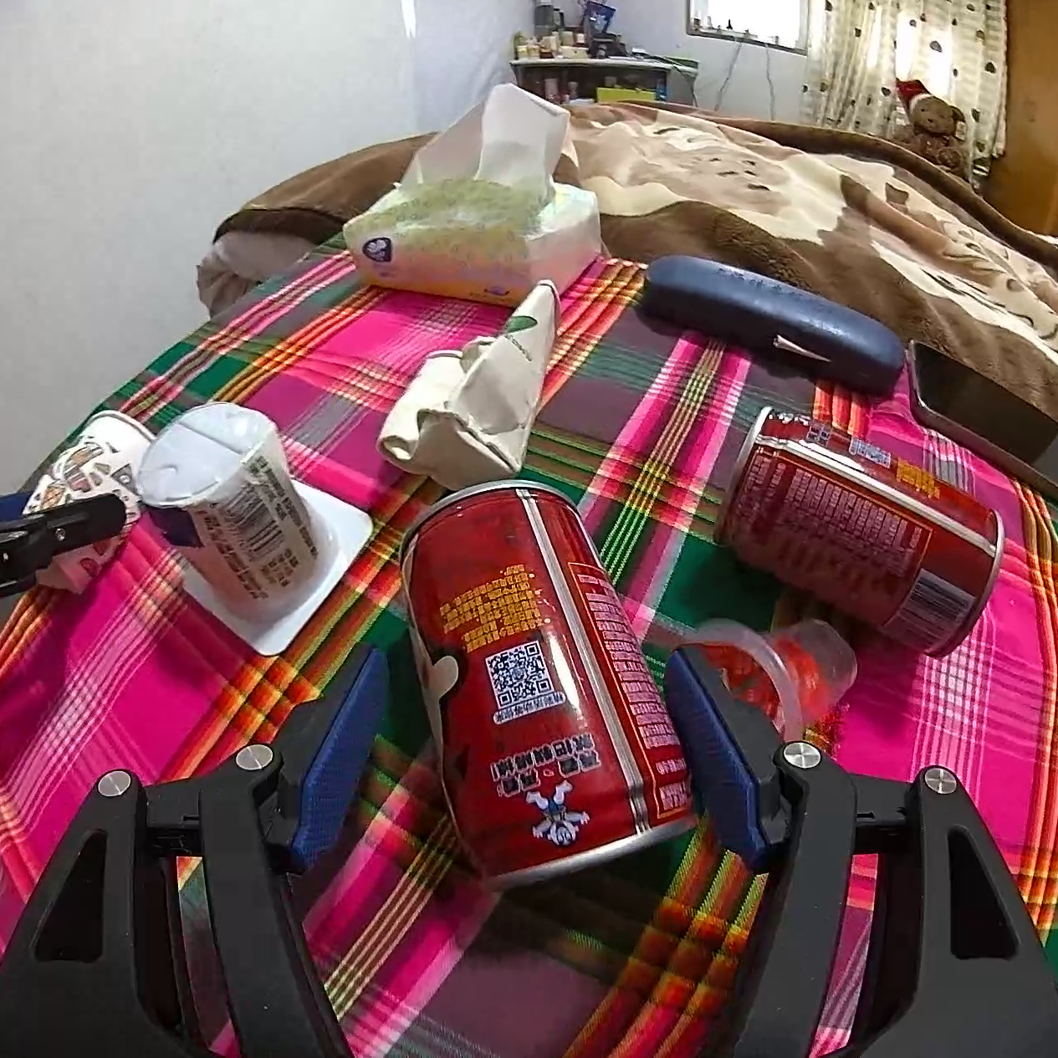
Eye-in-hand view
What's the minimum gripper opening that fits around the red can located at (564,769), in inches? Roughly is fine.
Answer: Approximately 2 in.
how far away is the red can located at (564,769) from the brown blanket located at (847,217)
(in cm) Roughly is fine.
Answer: Approximately 88 cm.
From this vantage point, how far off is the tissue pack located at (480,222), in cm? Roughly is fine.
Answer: Approximately 24 cm.
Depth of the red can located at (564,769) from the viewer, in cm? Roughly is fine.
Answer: Approximately 8 cm.
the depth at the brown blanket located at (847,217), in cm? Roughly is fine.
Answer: Approximately 58 cm.
